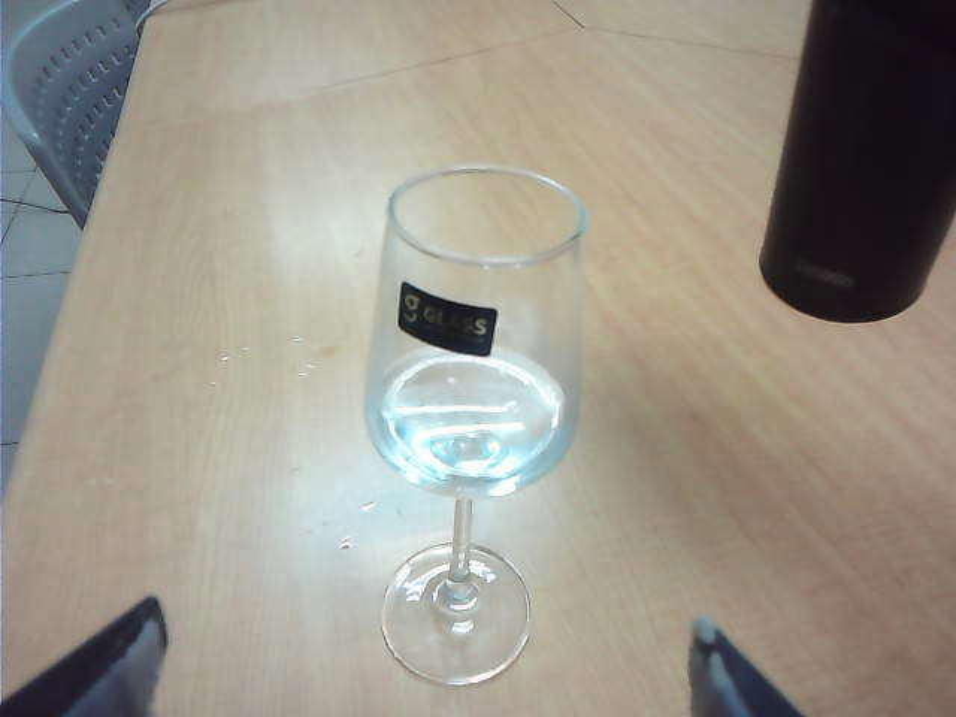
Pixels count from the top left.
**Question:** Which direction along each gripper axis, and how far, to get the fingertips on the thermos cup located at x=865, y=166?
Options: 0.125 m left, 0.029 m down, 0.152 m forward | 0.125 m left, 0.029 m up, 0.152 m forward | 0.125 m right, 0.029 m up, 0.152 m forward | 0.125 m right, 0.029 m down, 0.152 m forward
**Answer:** 0.125 m right, 0.029 m up, 0.152 m forward

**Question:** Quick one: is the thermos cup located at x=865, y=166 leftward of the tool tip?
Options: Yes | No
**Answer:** No

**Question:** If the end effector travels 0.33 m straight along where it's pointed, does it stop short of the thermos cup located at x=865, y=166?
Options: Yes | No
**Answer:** No

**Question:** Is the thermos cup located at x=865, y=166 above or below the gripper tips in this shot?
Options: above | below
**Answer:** above

